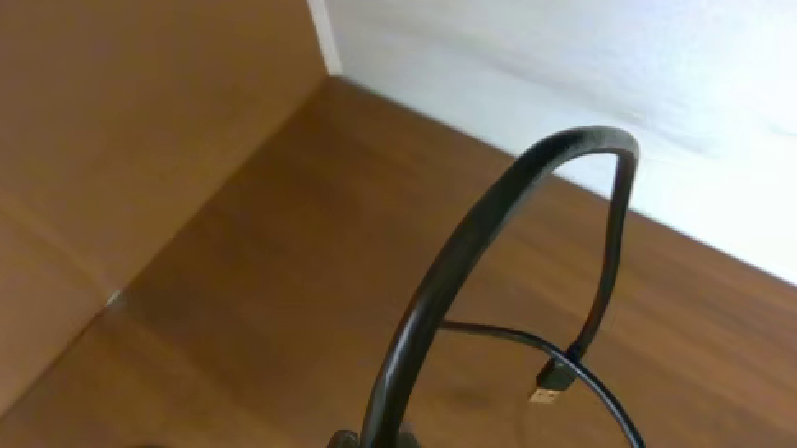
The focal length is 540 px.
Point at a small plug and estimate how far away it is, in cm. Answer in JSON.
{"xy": [556, 376], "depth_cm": 53.1}
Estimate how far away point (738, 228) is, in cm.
54.2
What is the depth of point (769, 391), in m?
0.507
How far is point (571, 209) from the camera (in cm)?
62.4
